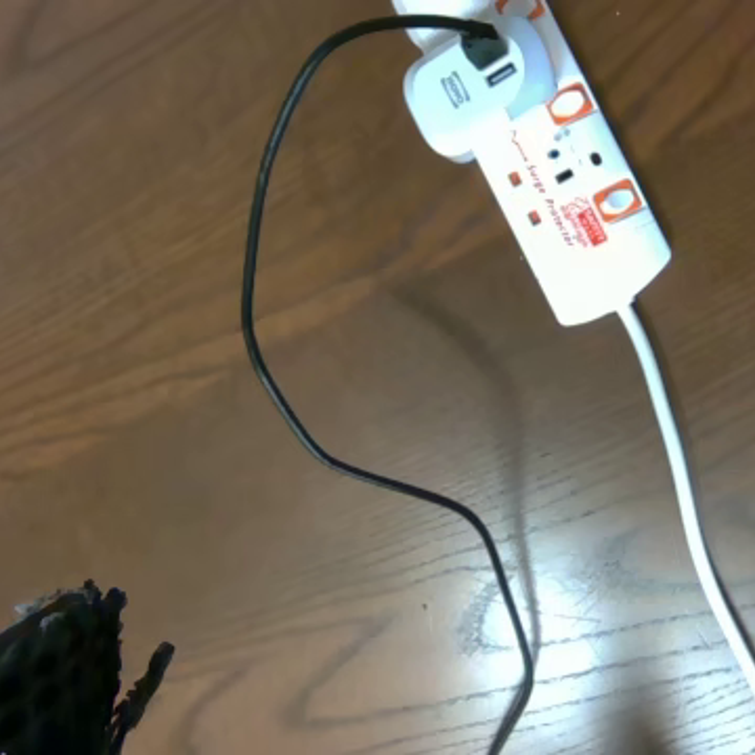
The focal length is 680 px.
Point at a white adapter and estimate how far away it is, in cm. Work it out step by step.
Position in the image: (504, 105)
Edges: (469, 41), (611, 312)
Span in the image = √((611 - 469)² + (312 - 41)²) = 306 px
Physical span ≈ 14.7 cm
Depth = focal length · physical span / span in the image = 680 · 14.7 / 306 = 32.7 cm
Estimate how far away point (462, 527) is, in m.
0.41
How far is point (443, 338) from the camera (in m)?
0.40
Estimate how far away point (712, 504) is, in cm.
37.2
